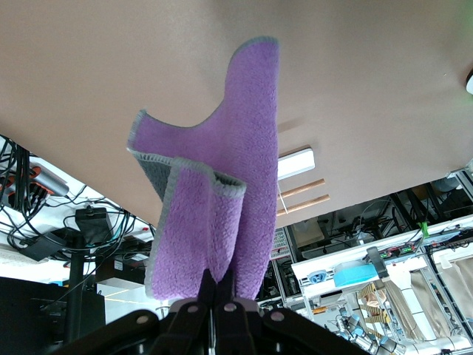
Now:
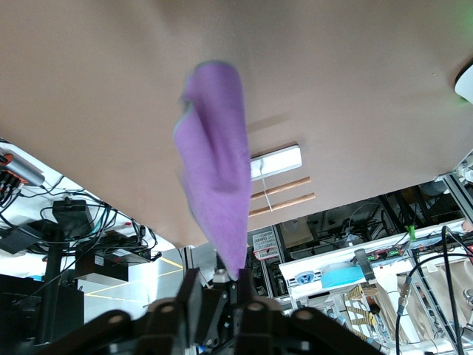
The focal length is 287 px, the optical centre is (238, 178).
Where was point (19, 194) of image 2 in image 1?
[45, 204]
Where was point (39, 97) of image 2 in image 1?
[67, 114]
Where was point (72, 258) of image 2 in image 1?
[93, 264]
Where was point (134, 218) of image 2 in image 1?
[152, 223]
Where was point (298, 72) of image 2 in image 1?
[312, 79]
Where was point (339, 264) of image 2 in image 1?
[351, 262]
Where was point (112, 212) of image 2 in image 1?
[131, 218]
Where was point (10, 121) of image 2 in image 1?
[40, 137]
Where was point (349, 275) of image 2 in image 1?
[362, 273]
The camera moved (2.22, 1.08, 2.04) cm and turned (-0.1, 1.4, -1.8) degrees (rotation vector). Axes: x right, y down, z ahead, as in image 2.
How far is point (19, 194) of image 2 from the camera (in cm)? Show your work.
Same point in image 1: (45, 204)
Lens distortion: small
Corrected for the turn = (45, 204) rotated by (0.1, -1.4, 1.8) degrees = (34, 198)
Shift in x = 34 - 19 = 15 px
Pixels from centre = 34 - 238 = -204 px
Depth = (focal length * move right - pixels from centre * move ahead) / shift = (287 * 2.22 - (-204) * 2.04) / 15 = (637.14 - (-416.16)) / 15 = 1053.3 / 15 = 70.2 cm
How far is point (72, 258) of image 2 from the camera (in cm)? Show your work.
Same point in image 1: (93, 264)
Lens distortion: small
Corrected for the turn = (93, 264) rotated by (0.1, -1.4, 1.8) degrees = (81, 260)
Shift in x = 81 - 72 = 9 px, too small to triangulate
Depth by eye ≈ 100.5 cm
